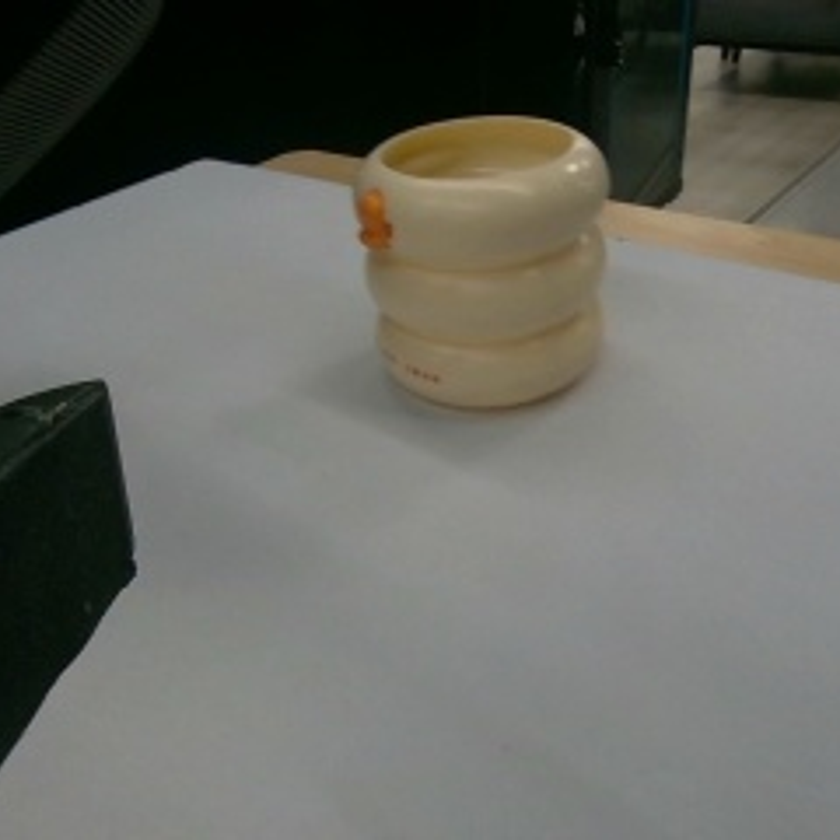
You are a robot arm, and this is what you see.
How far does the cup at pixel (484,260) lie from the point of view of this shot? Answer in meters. ~0.282 meters
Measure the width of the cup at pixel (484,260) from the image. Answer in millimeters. ~97 millimeters
